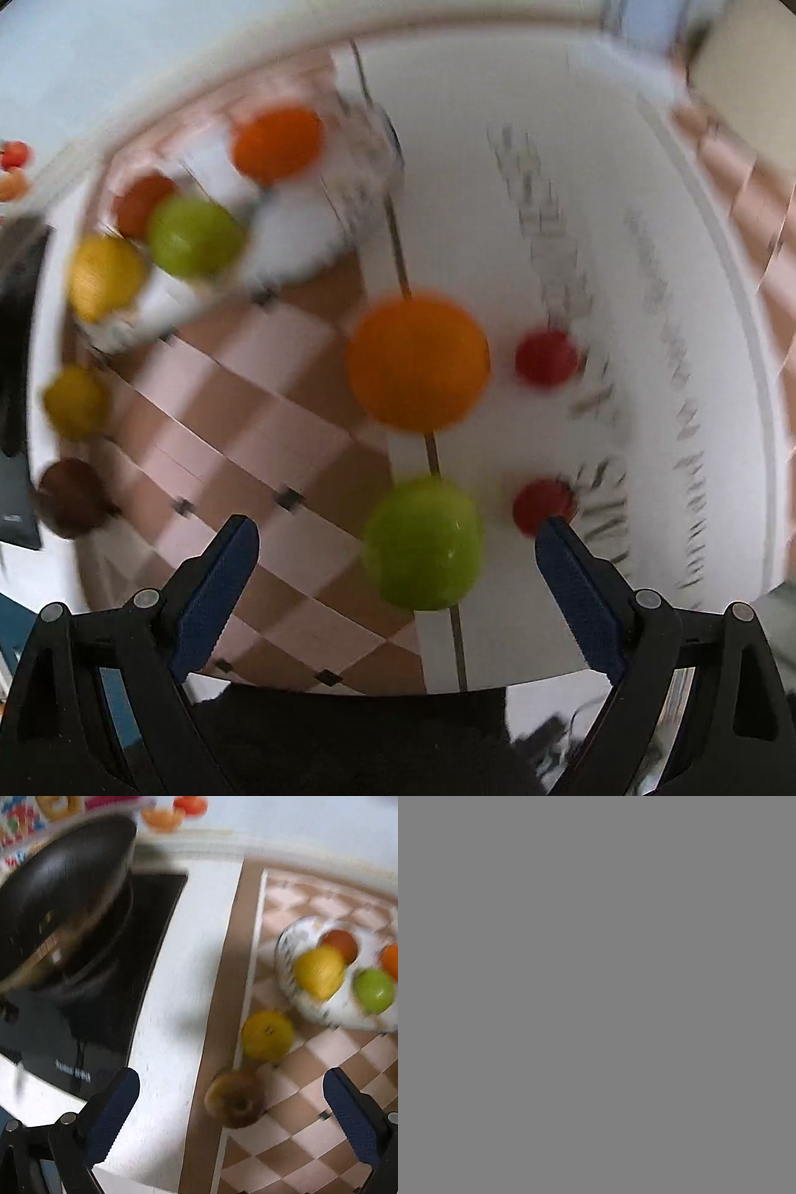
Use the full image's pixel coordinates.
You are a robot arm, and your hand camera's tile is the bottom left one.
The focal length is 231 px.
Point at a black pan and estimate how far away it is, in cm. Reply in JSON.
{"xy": [52, 905], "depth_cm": 28.1}
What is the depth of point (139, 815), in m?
0.306
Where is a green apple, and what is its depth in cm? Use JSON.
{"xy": [373, 989], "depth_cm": 25.2}
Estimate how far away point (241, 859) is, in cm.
38.4
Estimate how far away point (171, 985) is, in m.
0.303
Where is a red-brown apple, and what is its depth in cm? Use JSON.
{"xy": [234, 1099], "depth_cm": 20.7}
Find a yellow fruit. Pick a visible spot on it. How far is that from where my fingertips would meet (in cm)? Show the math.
Where the fingertips would meet: at (229, 1062), depth ~ 13.1 cm
Yellow fruit: at (268, 1035), depth ~ 22.6 cm
Forward = object depth - fingertip depth = 22.6 - 13.1 = 9.5 cm
Right of the fingertips ~ 3.9 cm
Down from the fingertips ~ -0.2 cm
Total distance = sqrt(forward**2 + right**2 + down**2) = sqrt(9.5**2 + 3.9**2 + (-0.2)**2) = 10.3 cm
